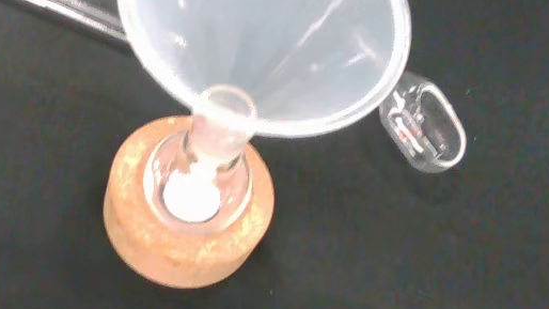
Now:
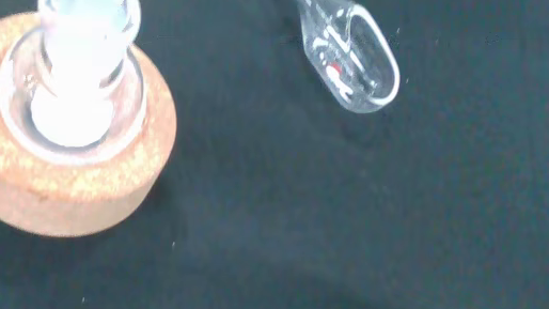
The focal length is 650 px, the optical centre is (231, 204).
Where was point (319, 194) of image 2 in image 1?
[393, 245]
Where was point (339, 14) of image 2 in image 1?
[411, 90]
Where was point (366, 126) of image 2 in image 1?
[436, 183]
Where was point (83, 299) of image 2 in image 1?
out of view
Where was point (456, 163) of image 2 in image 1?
[520, 212]
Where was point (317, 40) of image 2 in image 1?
[392, 109]
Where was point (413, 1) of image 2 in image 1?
[483, 63]
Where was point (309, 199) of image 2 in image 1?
[384, 250]
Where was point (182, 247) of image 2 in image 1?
[278, 294]
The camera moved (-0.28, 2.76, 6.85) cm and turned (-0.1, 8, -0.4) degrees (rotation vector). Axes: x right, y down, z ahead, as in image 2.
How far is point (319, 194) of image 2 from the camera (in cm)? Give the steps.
Match in image 1: (393, 245)
Lens distortion: small
Without the rotation = (393, 245) rotated by (0.1, -8, 0.4) degrees = (299, 244)
Parallax in y = 244 - 194 = 50 px
Pixels from centre = 244 - 204 = 40 px
Depth = (focal length * move down - pixels from centre * move ahead) / parallax = (650 * 2.76 - 40 * 6.85) / 50 = (1794 - 274) / 50 = 1520 / 50 = 30.4 cm
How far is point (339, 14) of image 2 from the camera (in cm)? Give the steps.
Match in image 1: (411, 90)
Lens distortion: small
Without the rotation = (411, 90) rotated by (0.1, -8, 0.4) degrees = (317, 93)
Parallax in y = 93 - 14 = 79 px
Pixels from centre = 93 - 204 = -111 px
Depth = (focal length * move down - pixels from centre * move ahead) / parallax = (650 * 2.76 - (-111) * 6.85) / 79 = (1794 - (-760.35)) / 79 = 2554.35 / 79 = 32.3 cm
